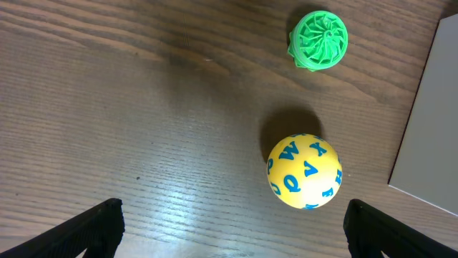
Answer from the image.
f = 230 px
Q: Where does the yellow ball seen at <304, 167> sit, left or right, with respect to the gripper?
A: right
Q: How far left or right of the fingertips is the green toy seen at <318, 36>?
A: 78 mm right, more or less.
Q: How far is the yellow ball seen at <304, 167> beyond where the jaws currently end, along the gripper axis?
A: About 80 mm, forward only.
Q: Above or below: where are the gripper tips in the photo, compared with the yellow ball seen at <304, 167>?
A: In the photo, the gripper tips are below the yellow ball seen at <304, 167>.
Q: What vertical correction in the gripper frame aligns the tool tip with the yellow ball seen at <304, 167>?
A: Go 34 mm down.
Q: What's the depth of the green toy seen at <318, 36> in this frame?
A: I'd say 205 mm.
